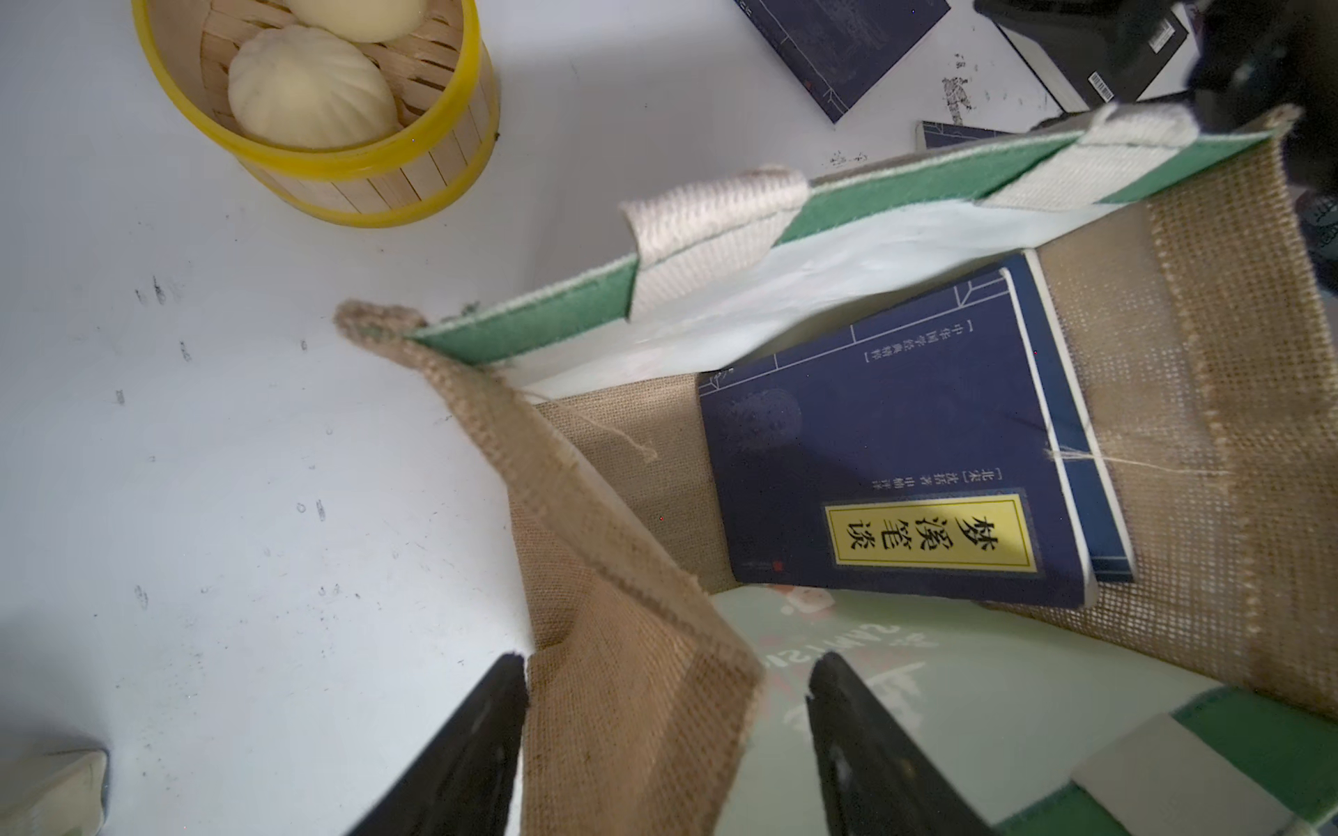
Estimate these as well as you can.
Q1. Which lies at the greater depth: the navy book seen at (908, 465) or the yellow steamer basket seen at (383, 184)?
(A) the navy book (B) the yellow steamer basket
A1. B

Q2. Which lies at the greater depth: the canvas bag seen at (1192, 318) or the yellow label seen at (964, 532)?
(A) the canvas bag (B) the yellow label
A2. B

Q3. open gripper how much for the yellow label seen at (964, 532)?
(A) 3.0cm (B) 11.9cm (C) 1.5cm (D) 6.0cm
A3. A

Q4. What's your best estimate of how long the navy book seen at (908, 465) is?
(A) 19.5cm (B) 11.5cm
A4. A

